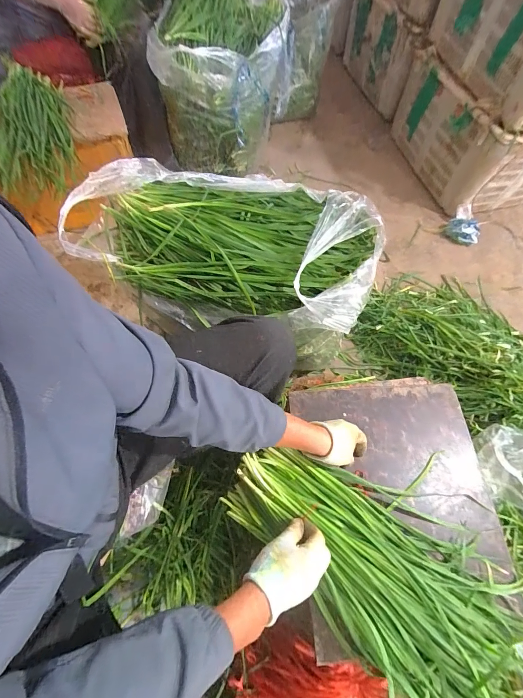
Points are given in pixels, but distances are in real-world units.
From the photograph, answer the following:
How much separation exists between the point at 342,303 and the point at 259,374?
20.5cm

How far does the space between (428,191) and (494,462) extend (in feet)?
3.919

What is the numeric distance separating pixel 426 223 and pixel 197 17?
1.098 meters

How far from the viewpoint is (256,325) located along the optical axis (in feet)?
1.643

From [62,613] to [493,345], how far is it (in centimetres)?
108.3

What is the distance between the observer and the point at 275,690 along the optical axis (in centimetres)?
57.4

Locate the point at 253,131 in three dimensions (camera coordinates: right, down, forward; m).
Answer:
(-0.027, -0.766, 1.135)

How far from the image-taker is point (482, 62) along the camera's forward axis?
119.6 cm

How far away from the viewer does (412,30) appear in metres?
1.426

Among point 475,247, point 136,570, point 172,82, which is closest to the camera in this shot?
point 136,570

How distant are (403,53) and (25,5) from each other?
1526mm

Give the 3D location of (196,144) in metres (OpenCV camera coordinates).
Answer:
(-0.231, -0.723, 1.144)

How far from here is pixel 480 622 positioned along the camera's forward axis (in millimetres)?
507

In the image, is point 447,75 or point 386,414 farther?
point 447,75

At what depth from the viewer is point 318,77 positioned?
1707 millimetres

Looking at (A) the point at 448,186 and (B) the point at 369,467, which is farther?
(A) the point at 448,186

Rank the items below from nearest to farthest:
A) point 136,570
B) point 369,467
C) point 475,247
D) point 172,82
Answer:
point 369,467 < point 136,570 < point 172,82 < point 475,247

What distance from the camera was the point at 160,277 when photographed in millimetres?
649

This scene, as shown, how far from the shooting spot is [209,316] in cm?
69.5

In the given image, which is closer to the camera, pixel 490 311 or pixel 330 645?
pixel 330 645

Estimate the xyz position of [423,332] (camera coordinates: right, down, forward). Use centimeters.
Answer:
(49.5, -5.1, 98.4)

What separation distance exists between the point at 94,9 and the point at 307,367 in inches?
49.57

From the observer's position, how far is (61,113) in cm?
93.7
